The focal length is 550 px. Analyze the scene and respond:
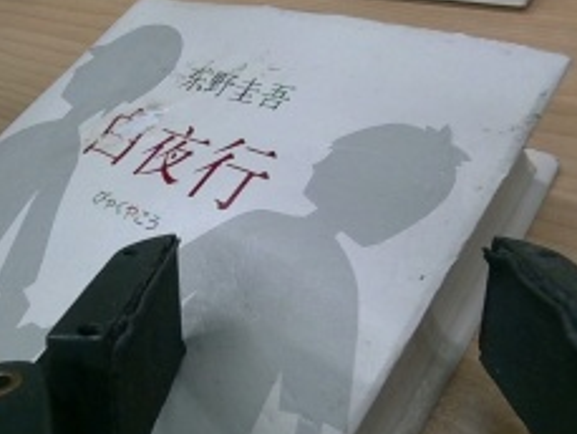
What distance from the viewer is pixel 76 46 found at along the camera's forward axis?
0.904 feet

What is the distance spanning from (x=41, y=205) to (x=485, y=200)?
103 millimetres

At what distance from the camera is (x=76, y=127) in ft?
0.526

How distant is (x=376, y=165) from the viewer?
0.119 metres

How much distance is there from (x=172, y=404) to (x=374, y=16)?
0.577 feet

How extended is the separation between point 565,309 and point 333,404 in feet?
0.113

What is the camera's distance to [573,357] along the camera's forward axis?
7.0 cm

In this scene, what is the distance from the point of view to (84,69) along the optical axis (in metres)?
0.179

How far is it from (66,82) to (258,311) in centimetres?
12.6

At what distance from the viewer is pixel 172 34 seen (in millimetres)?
174

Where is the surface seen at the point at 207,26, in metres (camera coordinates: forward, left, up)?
(0.169, 0.025, 0.058)

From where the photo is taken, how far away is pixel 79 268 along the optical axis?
0.109 meters

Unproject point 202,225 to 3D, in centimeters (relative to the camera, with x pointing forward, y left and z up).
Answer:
(10.6, 1.7, -0.2)

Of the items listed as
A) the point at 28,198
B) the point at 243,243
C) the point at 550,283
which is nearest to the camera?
the point at 550,283

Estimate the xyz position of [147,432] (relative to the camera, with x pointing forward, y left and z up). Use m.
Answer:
(0.075, 0.020, -0.030)

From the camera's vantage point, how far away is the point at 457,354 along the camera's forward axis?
0.419 ft

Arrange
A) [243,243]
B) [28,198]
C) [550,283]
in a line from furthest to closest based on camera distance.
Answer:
[28,198] → [243,243] → [550,283]

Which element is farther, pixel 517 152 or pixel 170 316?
pixel 517 152

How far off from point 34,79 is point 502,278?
0.834ft

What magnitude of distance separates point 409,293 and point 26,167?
0.113m

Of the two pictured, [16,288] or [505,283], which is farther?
[16,288]

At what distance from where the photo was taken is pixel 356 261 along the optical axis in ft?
0.350

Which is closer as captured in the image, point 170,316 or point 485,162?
point 170,316
